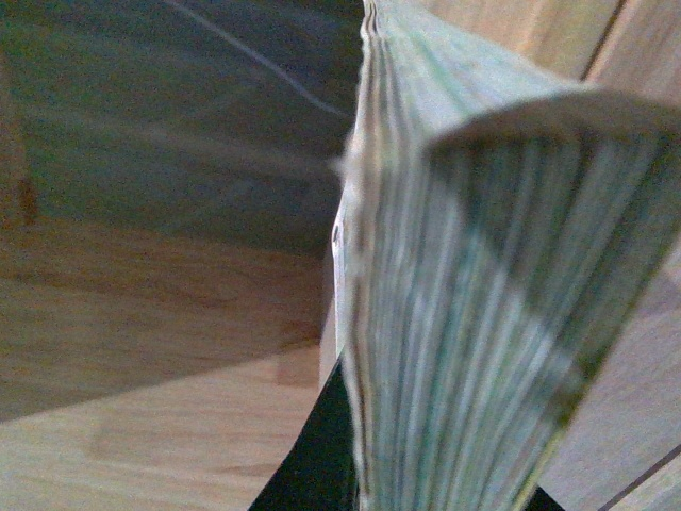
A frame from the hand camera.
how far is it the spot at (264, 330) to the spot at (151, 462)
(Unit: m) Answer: 0.139
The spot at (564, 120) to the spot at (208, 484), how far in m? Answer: 0.276
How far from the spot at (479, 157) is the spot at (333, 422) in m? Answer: 0.051
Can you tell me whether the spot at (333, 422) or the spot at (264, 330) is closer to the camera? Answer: spot at (333, 422)
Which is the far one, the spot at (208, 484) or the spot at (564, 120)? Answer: spot at (208, 484)
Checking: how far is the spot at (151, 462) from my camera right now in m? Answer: 0.265
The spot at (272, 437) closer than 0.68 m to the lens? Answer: yes
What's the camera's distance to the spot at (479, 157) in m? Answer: 0.072
